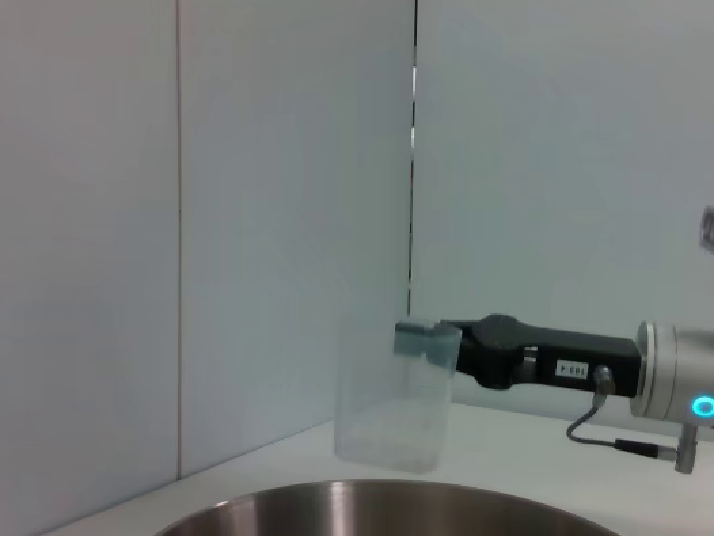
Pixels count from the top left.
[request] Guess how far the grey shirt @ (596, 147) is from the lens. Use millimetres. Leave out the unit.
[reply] Not in frame.
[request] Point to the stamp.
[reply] Stamp not found.
